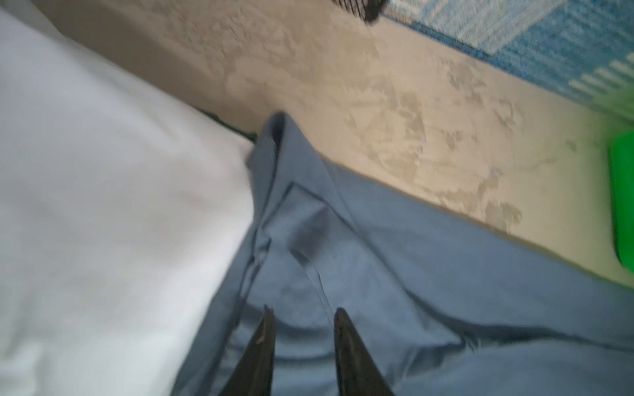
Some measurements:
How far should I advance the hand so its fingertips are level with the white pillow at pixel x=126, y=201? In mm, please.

Roughly 56 millimeters.

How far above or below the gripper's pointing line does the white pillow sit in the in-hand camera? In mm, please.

Up by 23 millimeters.

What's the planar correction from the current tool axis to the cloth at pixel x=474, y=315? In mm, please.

Right by 192 millimeters / down by 140 millimeters.

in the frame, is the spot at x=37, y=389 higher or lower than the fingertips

Lower.

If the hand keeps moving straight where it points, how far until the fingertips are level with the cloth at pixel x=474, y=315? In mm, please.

Roughly 100 millimeters.

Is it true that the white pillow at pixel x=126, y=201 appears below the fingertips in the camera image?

No.

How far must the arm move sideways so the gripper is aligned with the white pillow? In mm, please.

Left by 105 millimeters.

